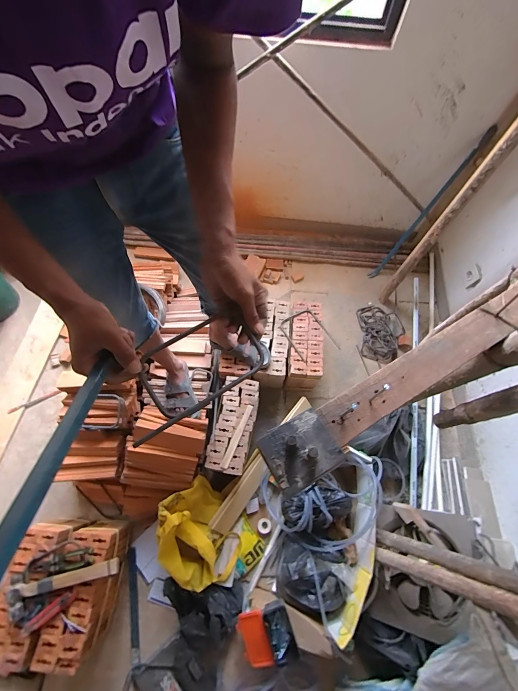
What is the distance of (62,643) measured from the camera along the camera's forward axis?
2.749ft

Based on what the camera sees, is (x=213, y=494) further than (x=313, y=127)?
No

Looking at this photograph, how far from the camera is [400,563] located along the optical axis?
86.2cm

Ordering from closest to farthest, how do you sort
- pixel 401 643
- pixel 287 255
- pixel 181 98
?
pixel 181 98 → pixel 401 643 → pixel 287 255

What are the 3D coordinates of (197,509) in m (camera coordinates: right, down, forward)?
(-0.222, 0.593, 1.078)

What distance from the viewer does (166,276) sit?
4.601 ft

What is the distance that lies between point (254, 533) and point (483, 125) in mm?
1792

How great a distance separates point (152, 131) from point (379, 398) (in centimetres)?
51.1

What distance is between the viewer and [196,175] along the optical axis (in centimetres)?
40.0

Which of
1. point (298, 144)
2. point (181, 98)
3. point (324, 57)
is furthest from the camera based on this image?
point (298, 144)

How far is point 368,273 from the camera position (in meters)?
1.668

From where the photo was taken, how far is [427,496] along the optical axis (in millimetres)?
1202

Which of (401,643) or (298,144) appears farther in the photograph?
(298,144)

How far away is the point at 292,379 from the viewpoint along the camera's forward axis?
1268 millimetres

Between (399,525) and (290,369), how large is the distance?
0.684 metres

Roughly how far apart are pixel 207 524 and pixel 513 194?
66.60 inches

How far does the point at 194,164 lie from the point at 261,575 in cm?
129.3

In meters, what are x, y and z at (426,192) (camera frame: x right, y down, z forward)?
(0.784, -0.713, 1.391)

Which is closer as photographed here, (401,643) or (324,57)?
(401,643)

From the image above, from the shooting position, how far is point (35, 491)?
0.796 ft

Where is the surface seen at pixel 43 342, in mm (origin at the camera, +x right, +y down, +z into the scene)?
(-1031, -13, 1426)

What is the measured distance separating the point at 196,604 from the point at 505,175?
1964mm

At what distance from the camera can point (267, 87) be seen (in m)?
1.056
